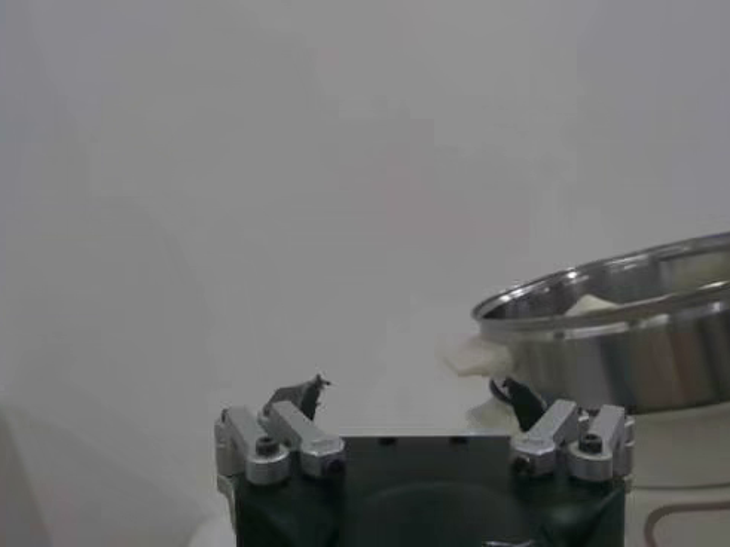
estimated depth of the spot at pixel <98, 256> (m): 0.662
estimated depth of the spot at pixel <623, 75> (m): 0.776
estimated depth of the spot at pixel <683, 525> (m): 0.302
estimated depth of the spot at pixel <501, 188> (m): 0.748
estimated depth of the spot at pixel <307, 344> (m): 0.708
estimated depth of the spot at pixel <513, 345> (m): 0.358
